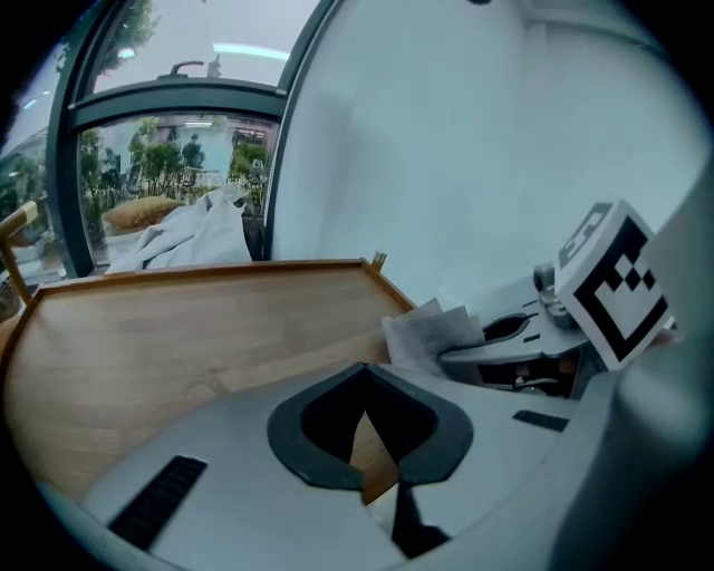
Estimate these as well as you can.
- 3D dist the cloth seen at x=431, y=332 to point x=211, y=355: 213 mm
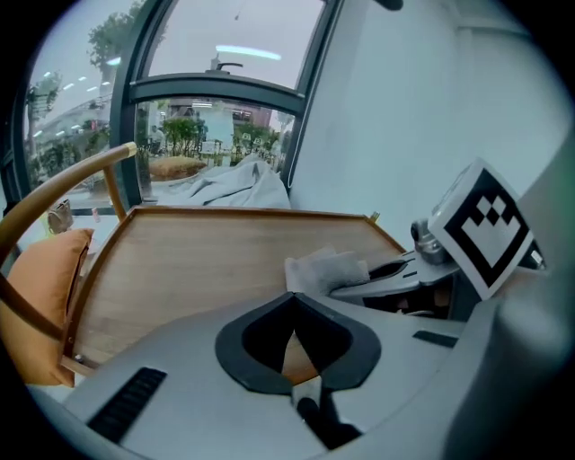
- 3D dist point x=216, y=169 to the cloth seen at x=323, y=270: 826 mm
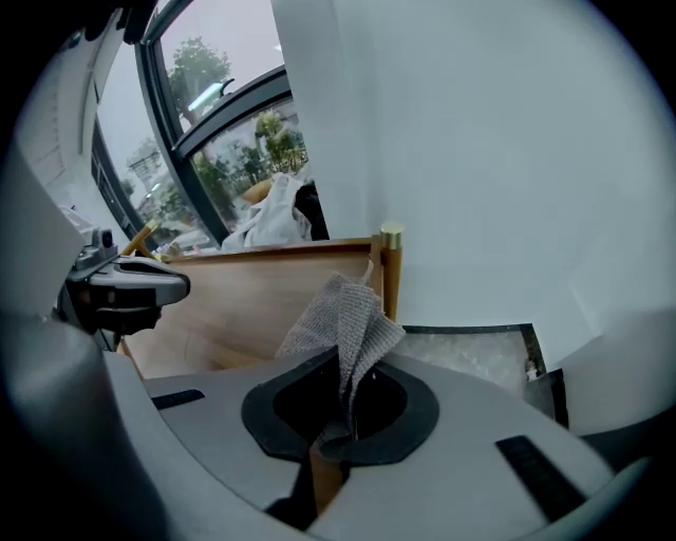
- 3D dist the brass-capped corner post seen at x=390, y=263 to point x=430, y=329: 653 mm
